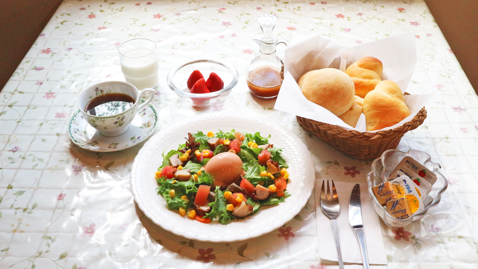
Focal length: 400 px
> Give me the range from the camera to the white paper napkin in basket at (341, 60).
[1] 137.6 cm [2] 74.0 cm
2
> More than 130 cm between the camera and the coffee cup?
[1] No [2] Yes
1
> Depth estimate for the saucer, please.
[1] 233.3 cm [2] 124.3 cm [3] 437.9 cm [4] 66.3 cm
4
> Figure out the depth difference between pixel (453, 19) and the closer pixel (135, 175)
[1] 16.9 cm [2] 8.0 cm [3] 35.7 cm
3
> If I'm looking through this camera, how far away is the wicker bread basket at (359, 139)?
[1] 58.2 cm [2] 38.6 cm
1
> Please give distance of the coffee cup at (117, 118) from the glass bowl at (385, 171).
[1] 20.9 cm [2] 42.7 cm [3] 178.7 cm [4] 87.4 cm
2
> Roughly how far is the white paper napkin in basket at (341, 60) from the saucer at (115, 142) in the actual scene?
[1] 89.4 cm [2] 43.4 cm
2
